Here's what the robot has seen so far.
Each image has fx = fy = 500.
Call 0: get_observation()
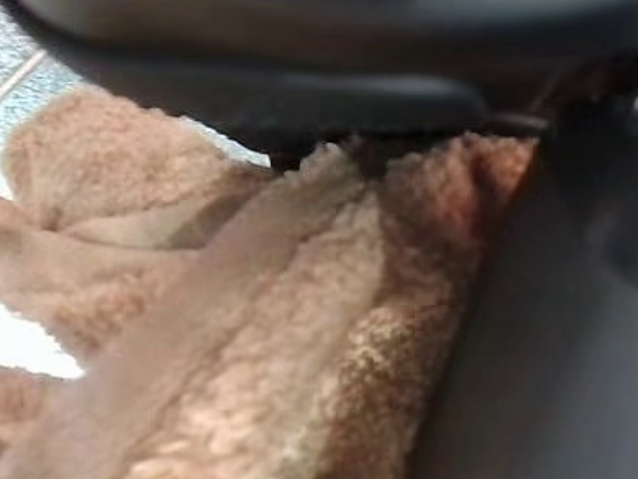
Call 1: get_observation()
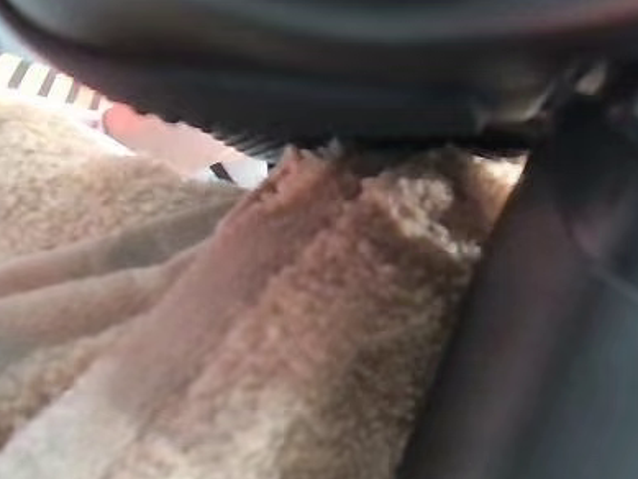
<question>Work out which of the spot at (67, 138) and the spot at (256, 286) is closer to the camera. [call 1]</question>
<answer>the spot at (256, 286)</answer>
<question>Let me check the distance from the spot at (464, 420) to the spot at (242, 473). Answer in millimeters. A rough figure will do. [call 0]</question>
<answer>~29 mm</answer>
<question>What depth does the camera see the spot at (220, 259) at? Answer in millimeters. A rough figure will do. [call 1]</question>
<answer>~74 mm</answer>
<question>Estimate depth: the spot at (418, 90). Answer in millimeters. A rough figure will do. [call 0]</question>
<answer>~57 mm</answer>
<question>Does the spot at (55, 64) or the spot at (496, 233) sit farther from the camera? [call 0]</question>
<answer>the spot at (55, 64)</answer>
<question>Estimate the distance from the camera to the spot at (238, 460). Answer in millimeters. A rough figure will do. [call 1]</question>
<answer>~64 mm</answer>
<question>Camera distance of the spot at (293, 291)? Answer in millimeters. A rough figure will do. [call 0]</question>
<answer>~68 mm</answer>
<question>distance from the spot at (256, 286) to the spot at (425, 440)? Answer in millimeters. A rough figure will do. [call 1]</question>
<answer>~33 mm</answer>
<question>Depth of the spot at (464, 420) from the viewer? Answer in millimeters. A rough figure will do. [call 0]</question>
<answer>~61 mm</answer>
